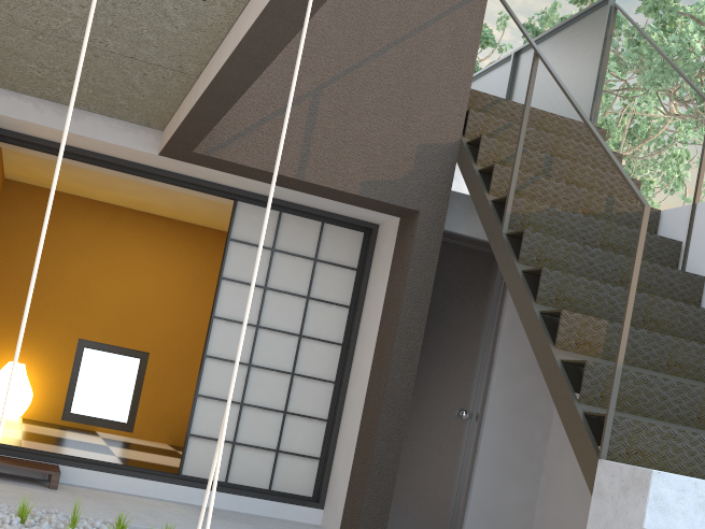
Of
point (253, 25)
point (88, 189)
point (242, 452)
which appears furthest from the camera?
point (88, 189)

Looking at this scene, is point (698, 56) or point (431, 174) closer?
point (431, 174)

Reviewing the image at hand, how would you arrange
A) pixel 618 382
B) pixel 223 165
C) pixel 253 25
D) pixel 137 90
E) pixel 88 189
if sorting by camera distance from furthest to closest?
1. pixel 88 189
2. pixel 223 165
3. pixel 137 90
4. pixel 618 382
5. pixel 253 25

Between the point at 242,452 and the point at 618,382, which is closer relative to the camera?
the point at 618,382

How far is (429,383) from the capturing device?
6209 millimetres

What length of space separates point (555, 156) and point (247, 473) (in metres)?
2.78

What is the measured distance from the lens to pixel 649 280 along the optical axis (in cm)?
518

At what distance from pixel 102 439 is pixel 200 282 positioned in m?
1.83

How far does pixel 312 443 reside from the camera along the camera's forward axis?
20.6 ft

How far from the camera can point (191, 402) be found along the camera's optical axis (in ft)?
28.6

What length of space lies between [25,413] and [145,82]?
4526 mm

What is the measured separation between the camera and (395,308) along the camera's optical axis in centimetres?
582

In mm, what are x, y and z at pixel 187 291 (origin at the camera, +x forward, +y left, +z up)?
(8777, 1536, -255)

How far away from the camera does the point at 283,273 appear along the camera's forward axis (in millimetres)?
6311

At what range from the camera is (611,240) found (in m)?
5.40

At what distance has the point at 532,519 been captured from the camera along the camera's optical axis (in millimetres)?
6261

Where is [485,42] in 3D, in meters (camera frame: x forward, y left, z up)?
(12.45, -1.67, 2.80)

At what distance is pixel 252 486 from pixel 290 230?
171 cm

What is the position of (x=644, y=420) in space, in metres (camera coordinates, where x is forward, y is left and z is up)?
(4.20, -1.26, -0.68)

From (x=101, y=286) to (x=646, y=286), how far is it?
16.7ft

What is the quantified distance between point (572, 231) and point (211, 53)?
227cm

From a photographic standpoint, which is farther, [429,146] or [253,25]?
[429,146]

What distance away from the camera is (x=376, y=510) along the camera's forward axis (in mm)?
5577
